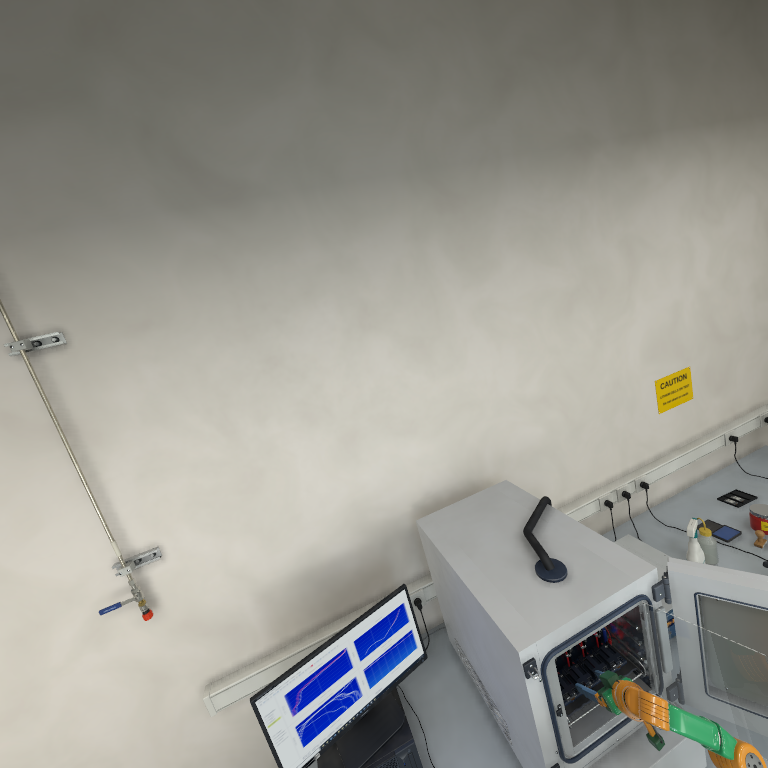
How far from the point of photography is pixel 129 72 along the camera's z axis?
3.642 feet

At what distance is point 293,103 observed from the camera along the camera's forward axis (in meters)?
1.26

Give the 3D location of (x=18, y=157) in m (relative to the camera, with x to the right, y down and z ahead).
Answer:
(-1.149, -0.712, 1.051)

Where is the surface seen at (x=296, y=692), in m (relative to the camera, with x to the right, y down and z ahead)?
(-0.272, 0.959, 1.039)

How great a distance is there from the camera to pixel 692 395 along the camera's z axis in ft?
6.78

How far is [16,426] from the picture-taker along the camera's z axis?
1.12 meters

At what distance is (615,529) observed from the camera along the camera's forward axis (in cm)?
195.6

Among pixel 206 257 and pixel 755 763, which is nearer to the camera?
pixel 755 763

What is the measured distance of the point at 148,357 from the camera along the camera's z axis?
47.54 inches

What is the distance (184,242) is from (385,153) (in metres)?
0.87

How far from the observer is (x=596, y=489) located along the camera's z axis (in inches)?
75.36

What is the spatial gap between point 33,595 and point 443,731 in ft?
5.12

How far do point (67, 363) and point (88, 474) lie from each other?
396 mm

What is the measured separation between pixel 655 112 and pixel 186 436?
2.77 m

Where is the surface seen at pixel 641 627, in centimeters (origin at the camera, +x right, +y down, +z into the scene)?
(72.8, 68.8, 94.5)

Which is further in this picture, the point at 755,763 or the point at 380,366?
the point at 380,366

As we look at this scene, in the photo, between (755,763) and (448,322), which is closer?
(755,763)

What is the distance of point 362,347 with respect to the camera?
4.702 ft

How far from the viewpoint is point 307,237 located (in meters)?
1.32

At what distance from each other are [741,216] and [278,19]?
2.71 meters

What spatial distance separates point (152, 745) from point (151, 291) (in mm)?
1794
